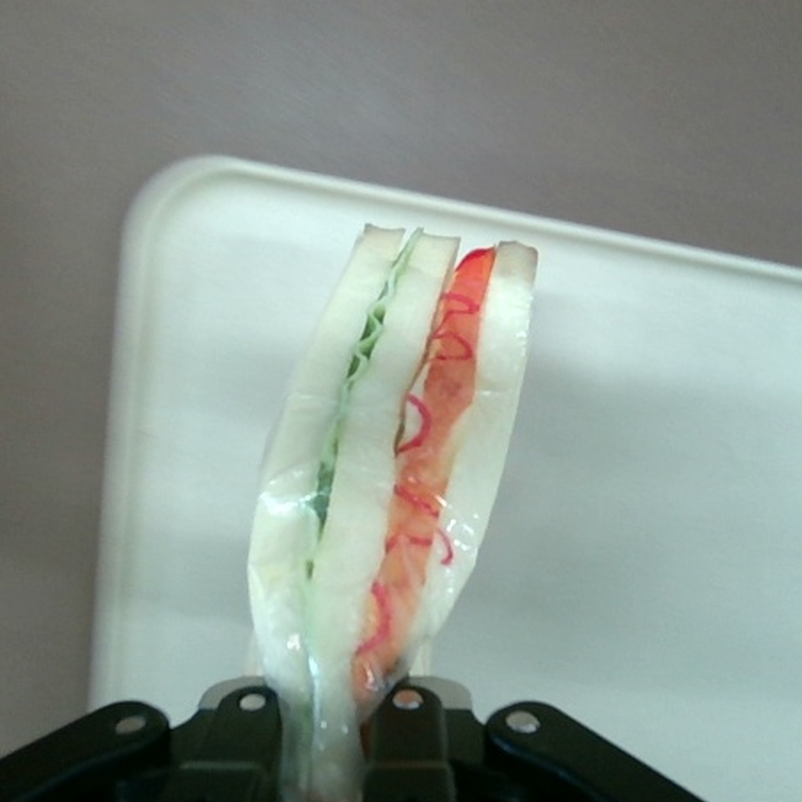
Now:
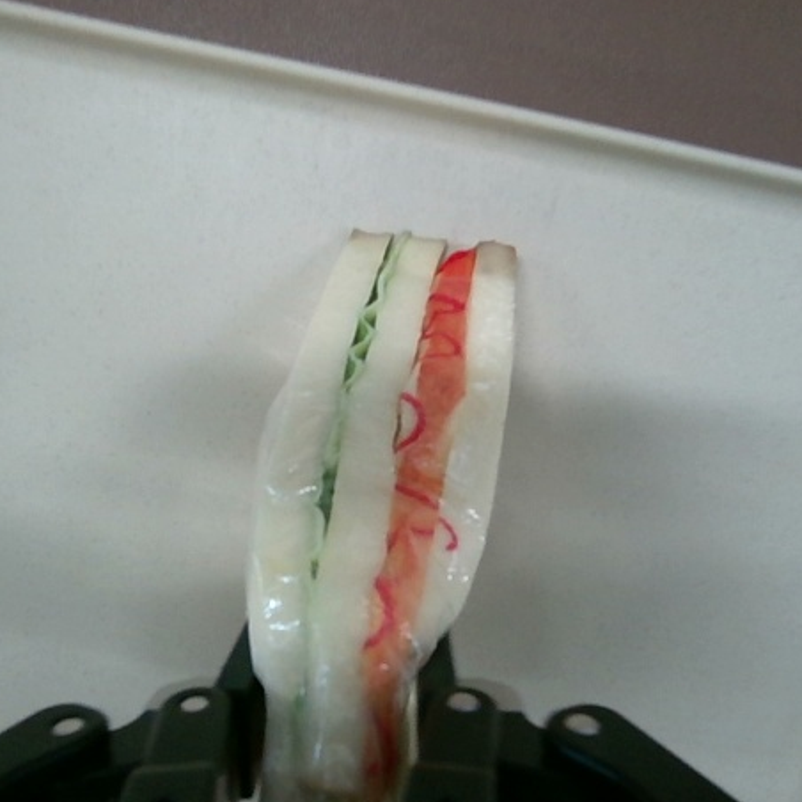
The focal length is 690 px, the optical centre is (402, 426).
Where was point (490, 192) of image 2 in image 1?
[731, 319]
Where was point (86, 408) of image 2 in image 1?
hidden
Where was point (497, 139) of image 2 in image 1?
[740, 280]
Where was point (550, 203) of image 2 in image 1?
[777, 326]
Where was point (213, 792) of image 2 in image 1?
on the gripper
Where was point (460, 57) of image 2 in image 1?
[716, 221]
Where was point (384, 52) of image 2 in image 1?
[658, 217]
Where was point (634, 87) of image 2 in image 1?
out of view
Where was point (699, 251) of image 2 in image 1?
out of view
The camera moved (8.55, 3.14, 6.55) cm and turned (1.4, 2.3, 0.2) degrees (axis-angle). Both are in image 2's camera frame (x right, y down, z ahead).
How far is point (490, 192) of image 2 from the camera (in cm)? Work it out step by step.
Same point in image 1: (731, 319)
Lens distortion: small
With the camera's turn undone = (731, 319) rotated by (-1.4, -2.3, -0.2) degrees = (696, 337)
Disparity in x = 696 − 490 = 206 px
Pixels from centre = 696 − 402 = 294 px
Depth = (focal length × move right − pixels from centre × move ahead) ÷ disparity = (690 × 8.55 − 294 × 6.55) ÷ 206 = (5899.5 − 1925.7) ÷ 206 = 3973.8 ÷ 206 = 19.3 cm
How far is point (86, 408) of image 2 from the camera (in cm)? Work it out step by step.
Same point in image 1: hidden, so can't triangulate
Depth ≈ 20.3 cm
